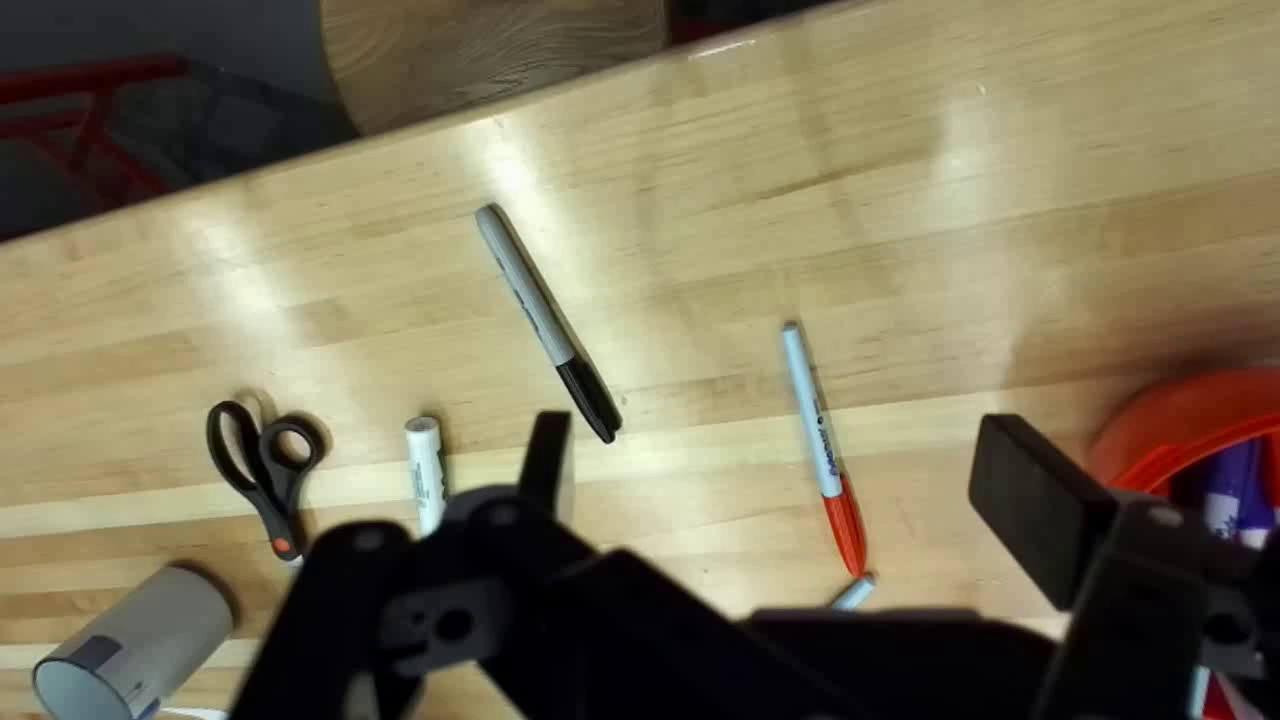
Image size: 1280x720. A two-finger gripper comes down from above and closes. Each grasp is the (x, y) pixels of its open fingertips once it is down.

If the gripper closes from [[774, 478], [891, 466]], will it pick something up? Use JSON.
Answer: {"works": true}

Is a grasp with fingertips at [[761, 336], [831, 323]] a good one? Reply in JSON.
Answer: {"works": false, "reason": "off_balance"}

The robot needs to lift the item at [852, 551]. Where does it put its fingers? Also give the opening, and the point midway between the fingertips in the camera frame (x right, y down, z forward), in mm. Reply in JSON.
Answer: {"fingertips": [[796, 473], [863, 464]], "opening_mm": 33, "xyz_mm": [96, 55, 371]}

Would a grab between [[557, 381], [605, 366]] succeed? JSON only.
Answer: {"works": true}

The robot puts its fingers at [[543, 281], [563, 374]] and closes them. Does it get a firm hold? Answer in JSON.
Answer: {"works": false, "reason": "too_narrow"}

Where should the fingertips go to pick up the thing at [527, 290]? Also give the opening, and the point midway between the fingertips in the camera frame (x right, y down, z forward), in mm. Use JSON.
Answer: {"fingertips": [[527, 340], [578, 314]], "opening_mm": 33, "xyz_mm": [-45, -17, 379]}

